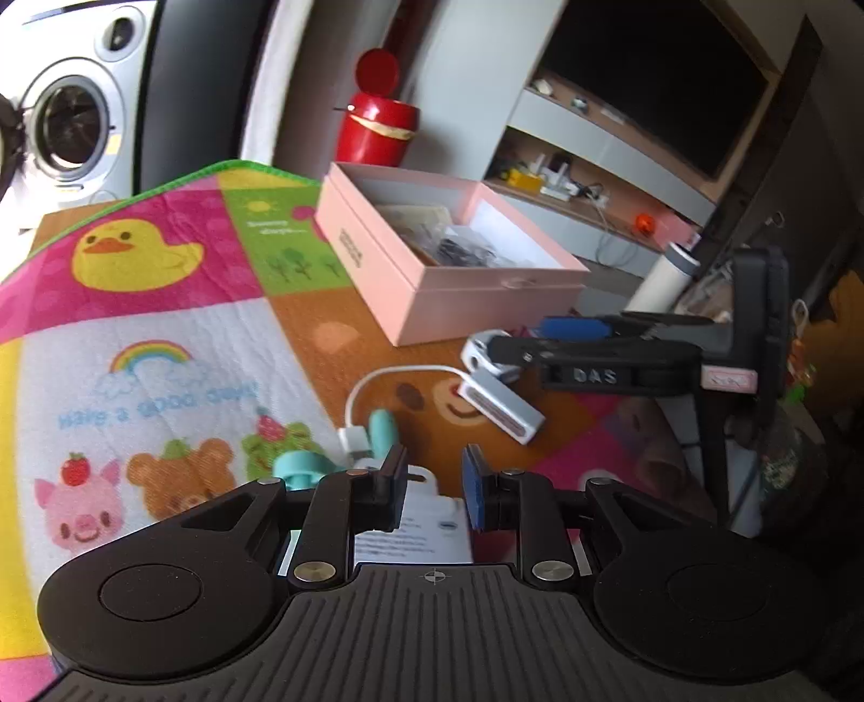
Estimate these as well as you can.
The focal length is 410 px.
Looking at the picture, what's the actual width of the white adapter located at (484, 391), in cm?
Approximately 2.5 cm.
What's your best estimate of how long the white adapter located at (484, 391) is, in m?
I'd say 0.058 m.
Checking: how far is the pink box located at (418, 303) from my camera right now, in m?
It's about 0.275 m away.
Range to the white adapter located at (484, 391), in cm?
Somewhere near 26.9 cm.
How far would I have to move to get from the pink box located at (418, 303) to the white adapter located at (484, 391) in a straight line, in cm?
Straight line: 7.5 cm.
